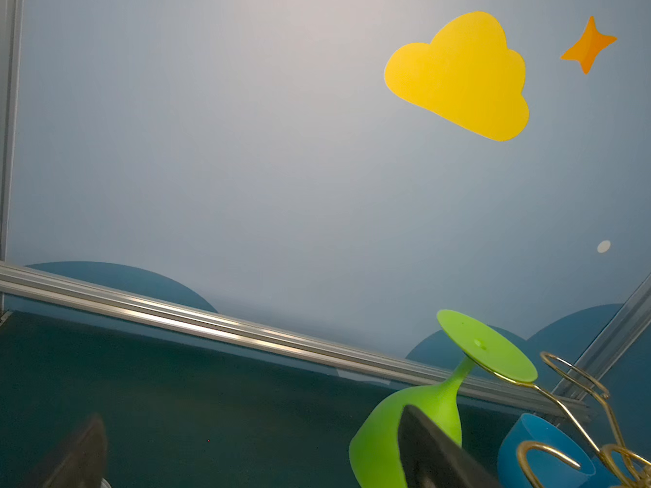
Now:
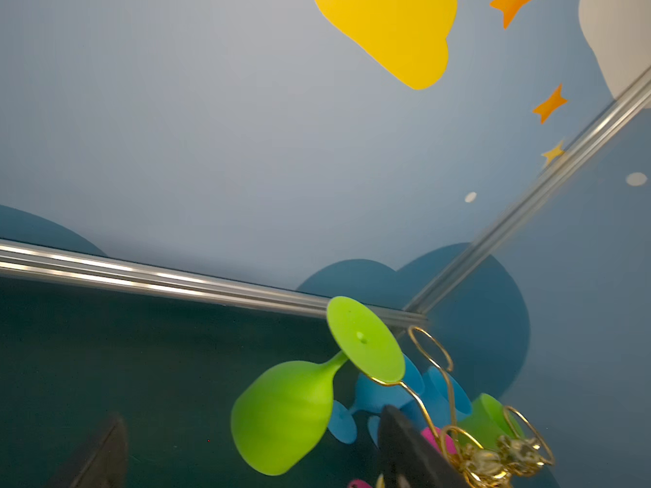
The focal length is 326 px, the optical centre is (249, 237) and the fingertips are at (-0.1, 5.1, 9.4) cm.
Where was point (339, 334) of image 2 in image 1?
[456, 338]
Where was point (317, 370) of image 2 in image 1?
[437, 390]
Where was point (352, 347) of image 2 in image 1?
[471, 349]
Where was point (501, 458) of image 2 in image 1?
out of view
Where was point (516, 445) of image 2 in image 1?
out of view
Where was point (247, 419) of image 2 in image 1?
[367, 447]
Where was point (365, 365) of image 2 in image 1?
[487, 362]
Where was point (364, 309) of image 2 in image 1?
[478, 324]
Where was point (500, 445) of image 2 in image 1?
out of view
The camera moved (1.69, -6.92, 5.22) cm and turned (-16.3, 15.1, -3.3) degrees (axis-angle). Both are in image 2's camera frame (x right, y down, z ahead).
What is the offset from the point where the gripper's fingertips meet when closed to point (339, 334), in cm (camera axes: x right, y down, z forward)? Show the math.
Match in image 1: (456, 338)
Lens distortion: small
Corrected for the turn = (456, 338) rotated by (16.3, -15.1, 3.3) degrees = (342, 244)
Shift in y = 244 - 334 = -90 px
Pixels from centre = 244 - 237 = 7 px
Depth = (focal length × move down - pixels from centre × move ahead) / shift = (326 × (-6.92) - 7 × 5.22) / (-90) = (-2255.92 - 36.54) / (-90) = -2292.46 / (-90) = 25.5 cm
Right of the camera ≈ 7.0 cm
Down from the camera ≈ 7.0 cm
Offset = (right, down, depth) - fingertips = (7.0, 7.0, 25.5) - (-0.1, 5.1, 9.4) = (7.1, 1.9, 16.1) cm
Is that point where the fingertips would close? no
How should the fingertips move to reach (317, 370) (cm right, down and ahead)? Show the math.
Match in image 1: (437, 390)
Lens distortion: small
Corrected for the turn = (437, 390) rotated by (16.3, -15.1, 3.3) degrees = (320, 285)
Shift in y = 285 - 370 = -85 px
Pixels from centre = 285 - 237 = 48 px
Depth = (focal length × move down - pixels from centre × move ahead) / shift = (326 × (-6.92) - 48 × 5.22) / (-85) = (-2255.92 - 250.56) / (-85) = -2506.48 / (-85) = 29.5 cm
Right of the camera ≈ 6.2 cm
Down from the camera ≈ 11.2 cm
Offset = (right, down, depth) - fingertips = (6.2, 11.2, 29.5) - (-0.1, 5.1, 9.4) = (6.3, 6.1, 20.1) cm
Is that point where the fingertips would close? no
